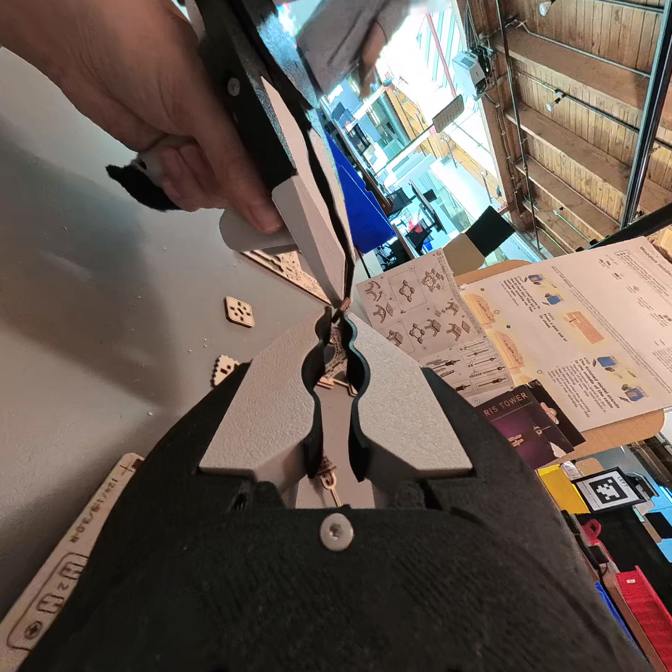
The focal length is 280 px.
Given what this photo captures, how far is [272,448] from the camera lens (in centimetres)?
6.8

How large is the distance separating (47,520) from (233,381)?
0.297 feet

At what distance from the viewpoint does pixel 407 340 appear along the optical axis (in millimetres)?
483

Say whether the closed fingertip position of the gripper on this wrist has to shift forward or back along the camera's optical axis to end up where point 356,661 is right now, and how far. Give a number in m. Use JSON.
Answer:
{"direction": "back", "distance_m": 0.116}

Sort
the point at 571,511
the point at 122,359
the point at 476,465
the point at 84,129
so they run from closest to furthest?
the point at 476,465 < the point at 122,359 < the point at 84,129 < the point at 571,511

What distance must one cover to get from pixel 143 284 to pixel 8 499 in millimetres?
126

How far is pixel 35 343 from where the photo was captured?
0.410ft

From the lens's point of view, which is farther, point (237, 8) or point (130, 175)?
point (130, 175)

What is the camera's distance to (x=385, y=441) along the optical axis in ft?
0.229

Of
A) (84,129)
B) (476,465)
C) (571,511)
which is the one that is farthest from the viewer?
(571,511)

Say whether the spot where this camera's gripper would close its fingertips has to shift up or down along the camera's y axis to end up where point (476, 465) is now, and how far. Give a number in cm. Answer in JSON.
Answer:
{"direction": "down", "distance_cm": 4.4}

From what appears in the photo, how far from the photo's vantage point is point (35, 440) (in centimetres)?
10.9

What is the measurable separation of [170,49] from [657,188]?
5.627 meters

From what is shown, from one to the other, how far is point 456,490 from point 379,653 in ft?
0.103

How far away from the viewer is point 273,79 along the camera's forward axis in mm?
129

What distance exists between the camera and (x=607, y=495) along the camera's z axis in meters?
1.918

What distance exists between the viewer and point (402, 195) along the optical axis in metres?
4.234

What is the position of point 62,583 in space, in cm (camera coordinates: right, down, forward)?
(-9.3, 8.5, 9.6)

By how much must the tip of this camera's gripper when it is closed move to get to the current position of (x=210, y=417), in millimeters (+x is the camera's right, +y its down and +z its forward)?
(-34, 36, -77)

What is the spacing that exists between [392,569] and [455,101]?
402.9cm

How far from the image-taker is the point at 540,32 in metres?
3.800

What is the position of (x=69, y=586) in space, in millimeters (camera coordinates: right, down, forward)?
(-92, 86, 97)

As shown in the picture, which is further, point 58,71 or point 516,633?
point 58,71

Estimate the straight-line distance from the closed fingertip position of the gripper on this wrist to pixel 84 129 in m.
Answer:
0.244

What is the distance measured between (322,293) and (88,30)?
31.4cm

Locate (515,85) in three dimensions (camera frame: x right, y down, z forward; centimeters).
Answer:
(312.4, -435.9, 490.1)

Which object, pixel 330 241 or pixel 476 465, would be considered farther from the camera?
pixel 330 241
